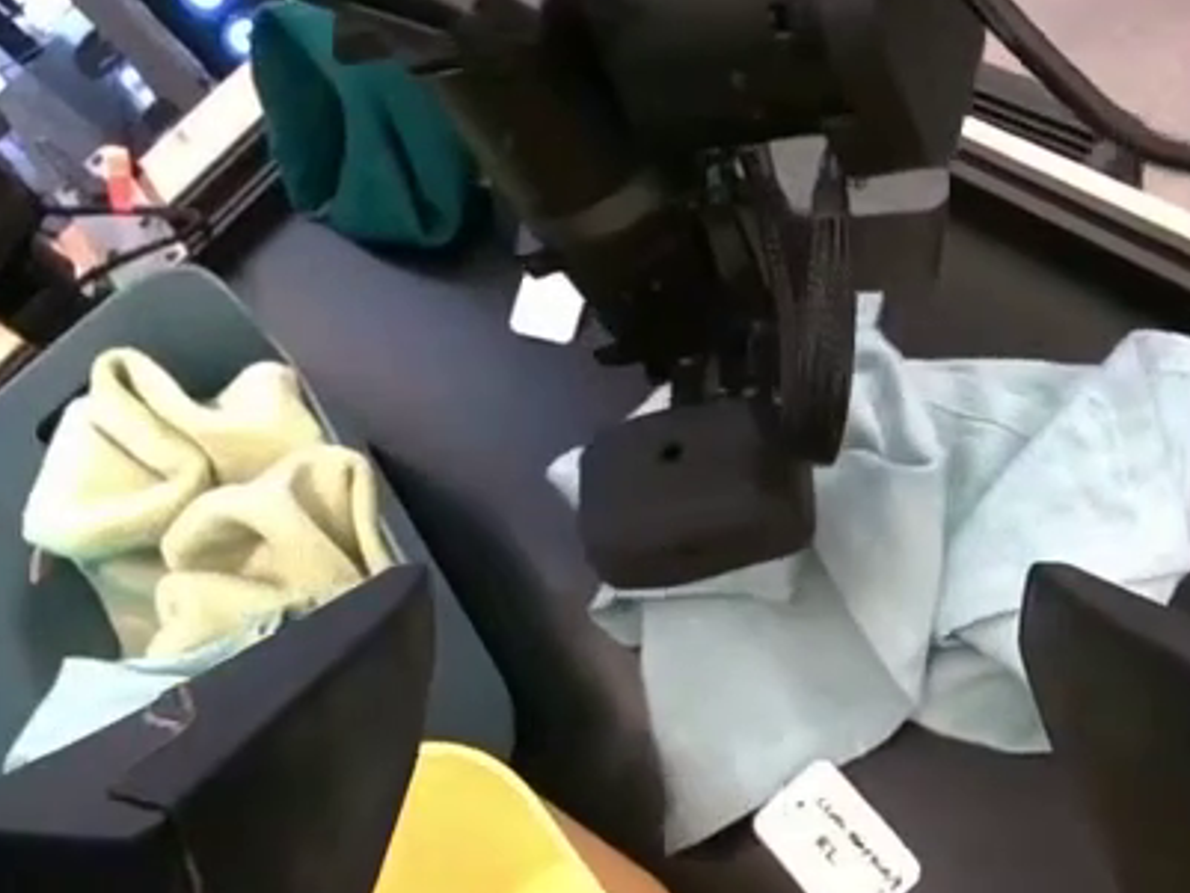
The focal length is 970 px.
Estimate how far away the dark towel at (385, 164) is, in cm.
54.4
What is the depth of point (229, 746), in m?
0.065
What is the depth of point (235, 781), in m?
0.064
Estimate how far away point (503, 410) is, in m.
0.469
